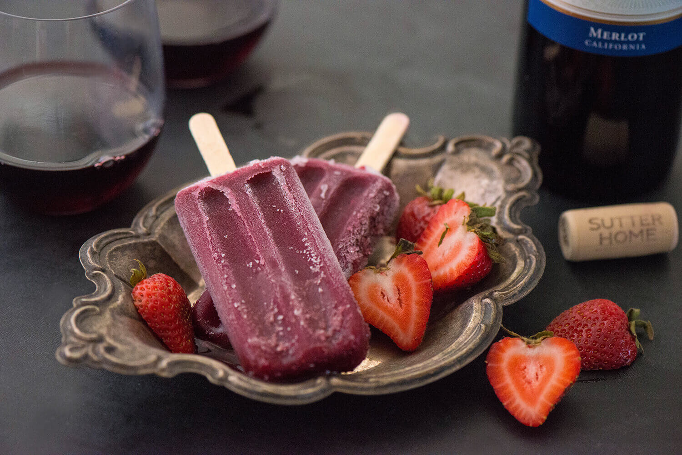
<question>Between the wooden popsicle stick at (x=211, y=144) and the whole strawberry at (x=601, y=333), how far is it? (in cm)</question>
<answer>15.9</answer>
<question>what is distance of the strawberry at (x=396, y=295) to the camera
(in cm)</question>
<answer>37.7</answer>
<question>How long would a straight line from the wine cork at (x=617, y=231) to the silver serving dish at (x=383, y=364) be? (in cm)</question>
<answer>11.6</answer>
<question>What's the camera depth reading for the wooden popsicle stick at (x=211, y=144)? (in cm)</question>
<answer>40.9</answer>
